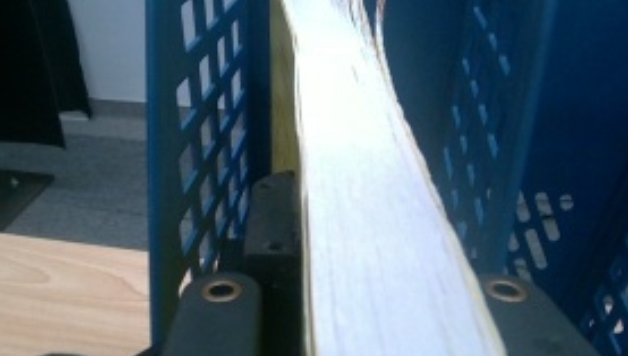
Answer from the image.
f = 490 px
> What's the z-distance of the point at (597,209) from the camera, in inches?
Approx. 8.9 in
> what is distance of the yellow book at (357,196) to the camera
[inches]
Approx. 3.2 in
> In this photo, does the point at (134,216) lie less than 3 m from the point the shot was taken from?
Yes
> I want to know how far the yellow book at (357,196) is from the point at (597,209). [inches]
Approx. 7.4 in
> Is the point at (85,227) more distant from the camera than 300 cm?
No
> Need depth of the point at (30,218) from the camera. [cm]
Approx. 143.0 cm
